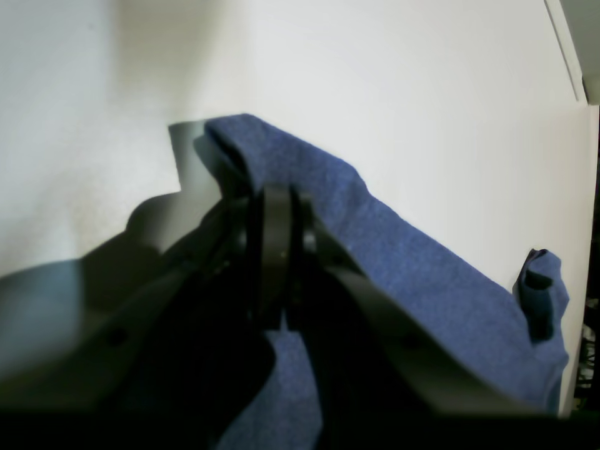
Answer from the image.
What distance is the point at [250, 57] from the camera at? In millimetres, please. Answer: 139 millimetres
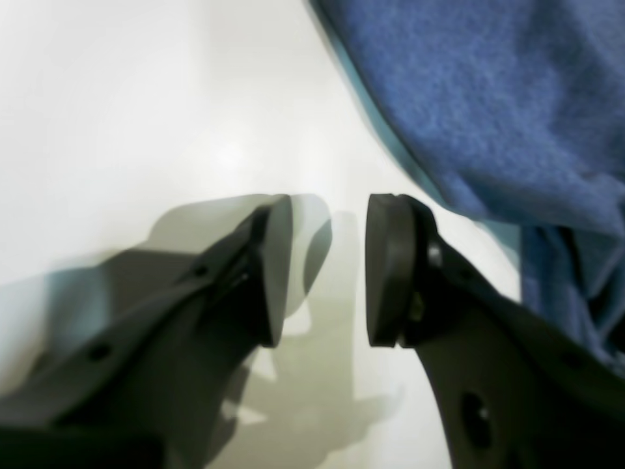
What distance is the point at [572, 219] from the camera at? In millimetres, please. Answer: 173 millimetres
